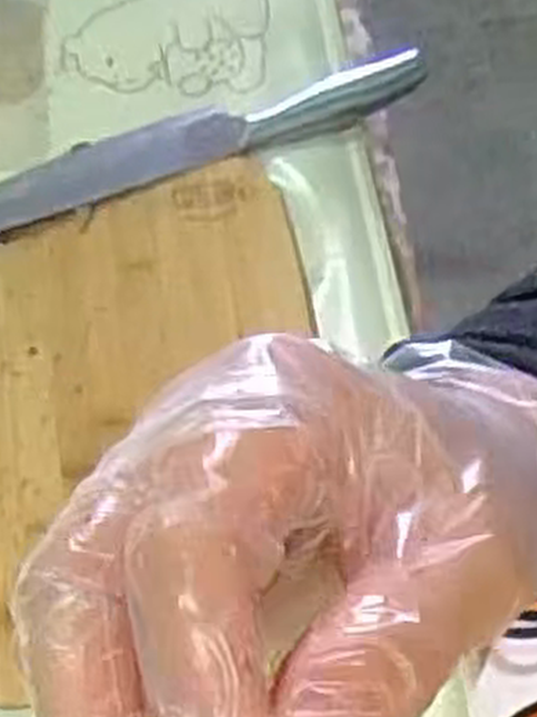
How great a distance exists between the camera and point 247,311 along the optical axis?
56.0 centimetres

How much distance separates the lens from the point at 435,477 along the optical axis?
0.574ft

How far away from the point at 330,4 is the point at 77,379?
278 millimetres

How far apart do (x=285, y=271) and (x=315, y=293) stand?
0.064ft

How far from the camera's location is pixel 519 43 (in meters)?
1.728

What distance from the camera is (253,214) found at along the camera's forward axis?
58.2 cm

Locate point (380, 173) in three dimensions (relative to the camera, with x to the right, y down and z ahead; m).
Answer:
(0.060, -0.098, 0.618)

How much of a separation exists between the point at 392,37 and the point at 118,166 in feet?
3.874

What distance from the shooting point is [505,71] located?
171.3 cm

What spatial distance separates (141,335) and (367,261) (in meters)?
0.127

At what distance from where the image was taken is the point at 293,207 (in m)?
0.589

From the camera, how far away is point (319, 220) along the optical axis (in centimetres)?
58.9

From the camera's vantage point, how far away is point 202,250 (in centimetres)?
57.0

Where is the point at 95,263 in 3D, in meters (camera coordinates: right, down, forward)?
(-0.091, -0.048, 0.566)

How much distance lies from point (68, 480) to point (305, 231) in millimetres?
183

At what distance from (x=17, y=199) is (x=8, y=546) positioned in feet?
0.645

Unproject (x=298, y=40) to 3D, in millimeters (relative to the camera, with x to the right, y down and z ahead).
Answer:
(15, -176, 647)

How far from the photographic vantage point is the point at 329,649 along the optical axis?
14.8cm
